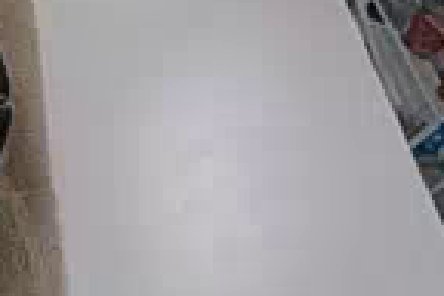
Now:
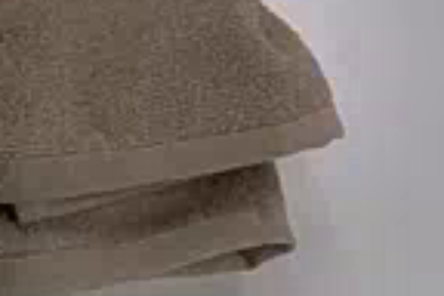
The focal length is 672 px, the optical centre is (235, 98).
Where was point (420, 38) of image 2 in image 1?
[279, 187]
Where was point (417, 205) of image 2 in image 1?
out of view
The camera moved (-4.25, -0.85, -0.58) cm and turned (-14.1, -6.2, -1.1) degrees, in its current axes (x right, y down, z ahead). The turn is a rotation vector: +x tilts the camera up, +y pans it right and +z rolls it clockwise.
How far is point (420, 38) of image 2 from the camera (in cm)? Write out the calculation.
Same point in image 1: (279, 187)
Lens distortion: small
Corrected for the turn = (279, 187) rotated by (14.1, 6.2, 1.1) degrees = (353, 22)
Disparity in x = 353 - 420 = -67 px
Pixels from centre = 353 - 235 = 118 px
Depth = (focal length * move right - pixels from centre * move ahead) / disparity = (672 * (-4.25) - 118 * (-0.58)) / (-67) = (-2856 - (-68.44)) / (-67) = -2787.56 / (-67) = 41.6 cm
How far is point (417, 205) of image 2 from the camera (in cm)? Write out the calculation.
Same point in image 1: out of view, so can't triangulate
Depth: about 34.4 cm
